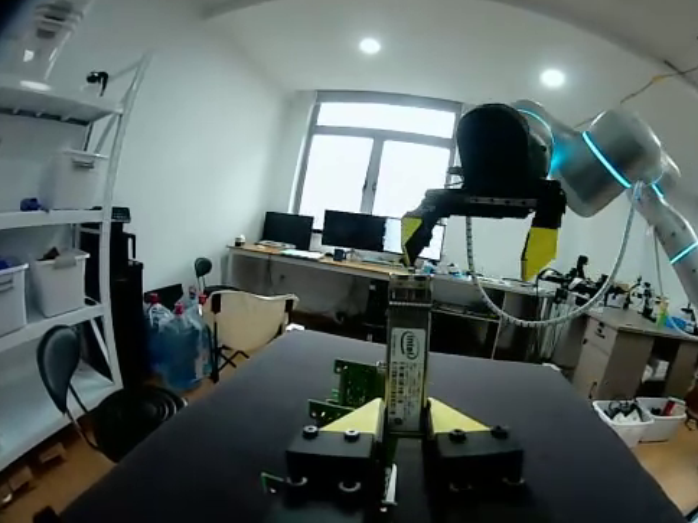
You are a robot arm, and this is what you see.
The range from the camera to the spot at pixel (159, 278) is 207 cm.
Of the spot at pixel (571, 503) and the spot at pixel (632, 430), the one farther from the camera is the spot at pixel (632, 430).
The camera is separated from the spot at pixel (414, 75) by 249 cm.
Of the spot at pixel (551, 82) and the spot at pixel (293, 97), nearest the camera position is the spot at pixel (551, 82).
Relative to the camera, the spot at pixel (384, 94) sits at a depth of 307 cm.
